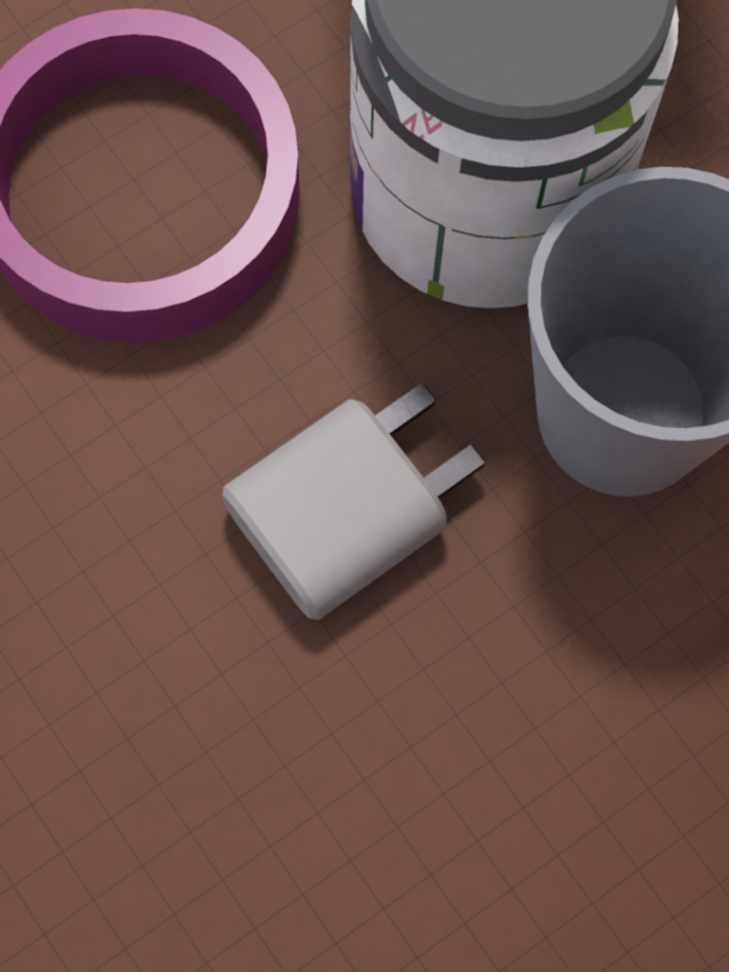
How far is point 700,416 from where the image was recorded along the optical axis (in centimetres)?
51.5

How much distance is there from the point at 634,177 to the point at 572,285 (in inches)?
1.58

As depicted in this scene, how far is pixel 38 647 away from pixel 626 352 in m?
0.18

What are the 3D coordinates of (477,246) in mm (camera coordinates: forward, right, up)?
(481, 29, 62)

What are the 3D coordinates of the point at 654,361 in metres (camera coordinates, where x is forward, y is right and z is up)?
(0.519, 0.081, 0.035)

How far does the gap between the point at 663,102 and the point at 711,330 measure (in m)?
0.09

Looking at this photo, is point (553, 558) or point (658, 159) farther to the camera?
point (658, 159)

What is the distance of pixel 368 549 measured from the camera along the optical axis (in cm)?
48.6

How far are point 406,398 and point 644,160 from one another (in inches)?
4.18

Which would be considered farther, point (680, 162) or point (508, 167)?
point (680, 162)

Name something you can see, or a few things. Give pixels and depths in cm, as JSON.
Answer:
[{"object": "charger", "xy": [344, 501], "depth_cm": 48.8}]

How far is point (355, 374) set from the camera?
1.712 ft

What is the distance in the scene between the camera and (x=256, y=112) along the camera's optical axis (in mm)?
523

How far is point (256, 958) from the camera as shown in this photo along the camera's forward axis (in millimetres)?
477

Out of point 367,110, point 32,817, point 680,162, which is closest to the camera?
point 367,110

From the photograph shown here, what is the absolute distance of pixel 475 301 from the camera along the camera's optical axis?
20.37 inches

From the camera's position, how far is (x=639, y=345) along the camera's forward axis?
521mm

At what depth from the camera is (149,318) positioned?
0.51m
